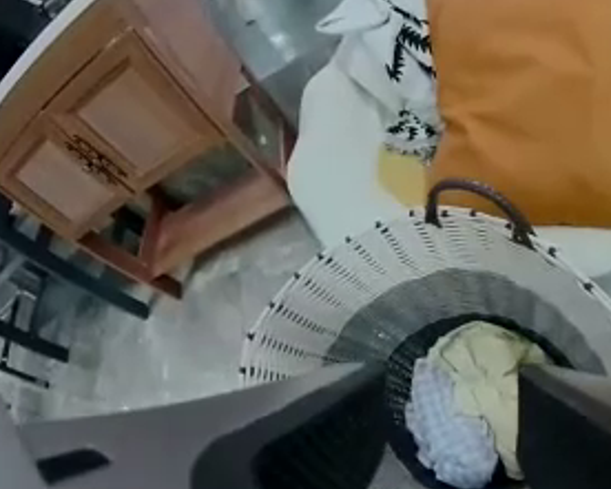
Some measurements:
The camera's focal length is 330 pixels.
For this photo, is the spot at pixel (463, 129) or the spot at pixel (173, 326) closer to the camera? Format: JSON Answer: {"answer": "spot at pixel (463, 129)"}
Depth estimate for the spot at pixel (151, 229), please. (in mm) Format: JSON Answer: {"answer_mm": 1220}
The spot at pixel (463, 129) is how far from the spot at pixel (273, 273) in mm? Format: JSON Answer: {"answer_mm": 728}
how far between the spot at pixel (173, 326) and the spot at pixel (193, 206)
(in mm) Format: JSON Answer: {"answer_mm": 400}
